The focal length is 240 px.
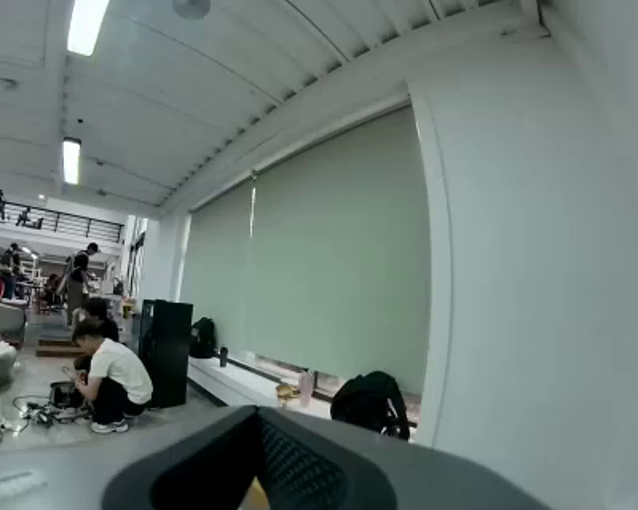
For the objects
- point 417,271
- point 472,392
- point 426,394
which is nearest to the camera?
point 472,392

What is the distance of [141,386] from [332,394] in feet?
4.86

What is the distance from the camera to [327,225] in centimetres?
189.6

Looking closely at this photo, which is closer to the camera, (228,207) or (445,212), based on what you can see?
(445,212)

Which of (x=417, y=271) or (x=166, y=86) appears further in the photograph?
(x=166, y=86)

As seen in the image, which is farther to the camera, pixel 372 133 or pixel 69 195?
pixel 69 195

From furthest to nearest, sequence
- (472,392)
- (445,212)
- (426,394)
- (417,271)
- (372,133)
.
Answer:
(372,133) → (417,271) → (445,212) → (426,394) → (472,392)

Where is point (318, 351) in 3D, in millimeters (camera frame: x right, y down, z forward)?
(13, 702, 1695)

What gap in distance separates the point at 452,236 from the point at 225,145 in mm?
2529

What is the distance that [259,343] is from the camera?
6.782 ft

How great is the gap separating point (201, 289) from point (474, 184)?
9.852 feet

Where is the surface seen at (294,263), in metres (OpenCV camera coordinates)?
(-0.203, 0.071, 2.020)

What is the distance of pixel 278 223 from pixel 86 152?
2711mm

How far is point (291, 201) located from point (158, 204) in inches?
131.16

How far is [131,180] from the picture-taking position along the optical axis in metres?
3.01

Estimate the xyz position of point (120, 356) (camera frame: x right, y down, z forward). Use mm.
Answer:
(-1426, 717, 1268)

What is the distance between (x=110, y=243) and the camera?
433.3cm

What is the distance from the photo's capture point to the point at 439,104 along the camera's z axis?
4.342 ft

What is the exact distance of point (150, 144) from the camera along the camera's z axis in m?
2.33

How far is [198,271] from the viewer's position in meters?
3.05

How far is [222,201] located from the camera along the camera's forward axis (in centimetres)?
299.0

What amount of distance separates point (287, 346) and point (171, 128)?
2.53m

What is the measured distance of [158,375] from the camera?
1.65 m
